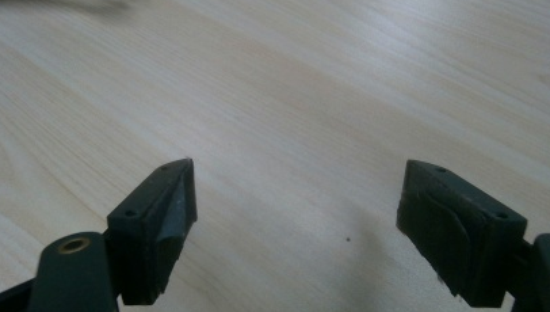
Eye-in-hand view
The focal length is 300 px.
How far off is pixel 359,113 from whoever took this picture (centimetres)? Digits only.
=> 14.4
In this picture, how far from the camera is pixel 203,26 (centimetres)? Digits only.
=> 16.6
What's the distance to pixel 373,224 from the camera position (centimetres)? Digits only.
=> 12.5
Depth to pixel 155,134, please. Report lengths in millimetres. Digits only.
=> 140
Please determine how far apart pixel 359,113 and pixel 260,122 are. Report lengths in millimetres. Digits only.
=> 49
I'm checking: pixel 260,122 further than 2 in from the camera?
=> yes
